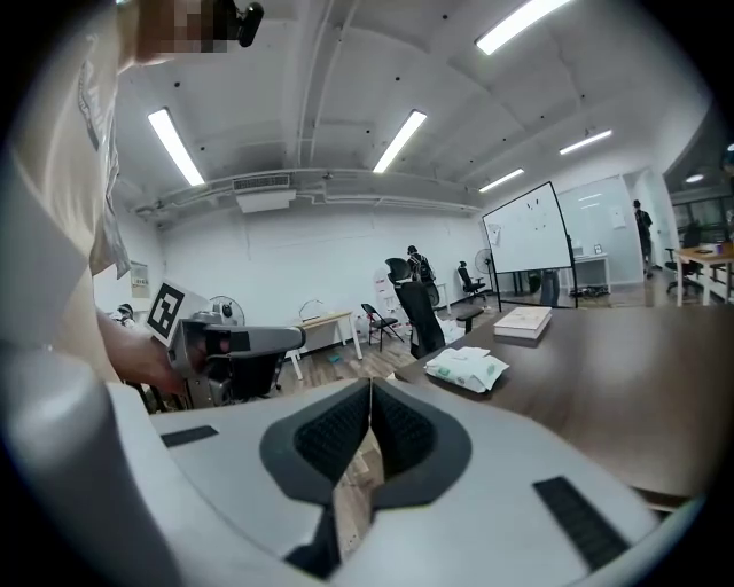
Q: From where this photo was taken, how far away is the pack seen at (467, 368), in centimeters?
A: roughly 36.2 centimeters
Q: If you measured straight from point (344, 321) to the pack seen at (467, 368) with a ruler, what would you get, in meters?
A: roughly 3.093 meters
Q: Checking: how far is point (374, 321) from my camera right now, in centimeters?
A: roughly 300.1 centimeters
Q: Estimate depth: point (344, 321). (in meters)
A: roughly 3.340 meters
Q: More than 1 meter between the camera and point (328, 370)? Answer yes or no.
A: yes
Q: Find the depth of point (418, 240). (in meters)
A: roughly 4.128 meters
